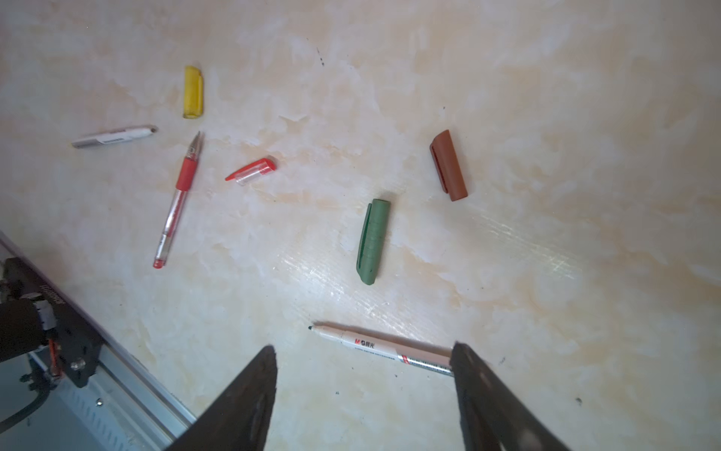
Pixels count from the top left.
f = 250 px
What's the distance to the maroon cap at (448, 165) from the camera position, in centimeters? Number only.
16.5

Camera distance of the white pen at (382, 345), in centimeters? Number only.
18.7

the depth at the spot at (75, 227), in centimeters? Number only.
30.8

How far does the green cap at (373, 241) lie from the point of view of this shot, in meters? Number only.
0.180

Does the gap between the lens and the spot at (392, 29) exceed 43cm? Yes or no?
no

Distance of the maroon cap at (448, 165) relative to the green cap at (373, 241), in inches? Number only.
2.7

